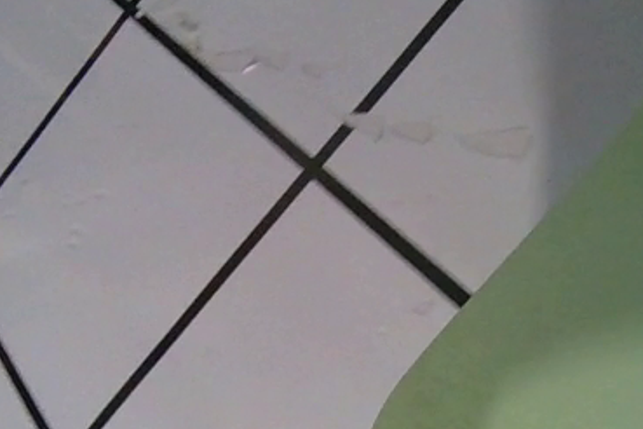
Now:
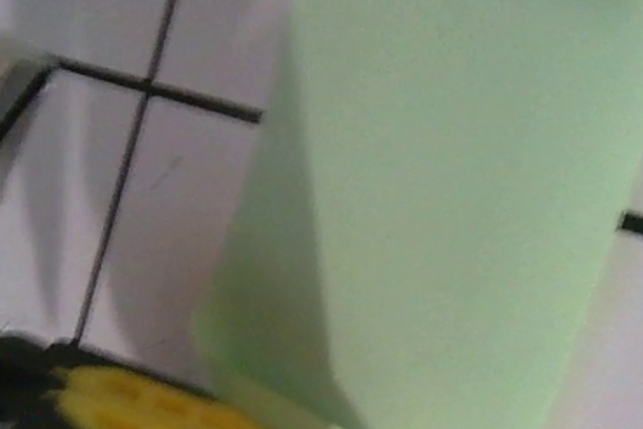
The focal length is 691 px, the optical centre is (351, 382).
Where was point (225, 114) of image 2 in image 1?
out of view
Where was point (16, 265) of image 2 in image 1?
out of view
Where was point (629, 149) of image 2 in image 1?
out of view
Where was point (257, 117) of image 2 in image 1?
out of view
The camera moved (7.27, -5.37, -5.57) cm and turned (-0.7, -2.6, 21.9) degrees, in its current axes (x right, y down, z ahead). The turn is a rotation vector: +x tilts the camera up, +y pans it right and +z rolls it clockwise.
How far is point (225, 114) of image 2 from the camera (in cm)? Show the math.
Same point in image 1: out of view, so can't triangulate
Estimated depth ≈ 18.4 cm
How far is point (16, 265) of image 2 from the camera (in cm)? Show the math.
Same point in image 1: out of view, so can't triangulate
Estimated depth ≈ 23.6 cm
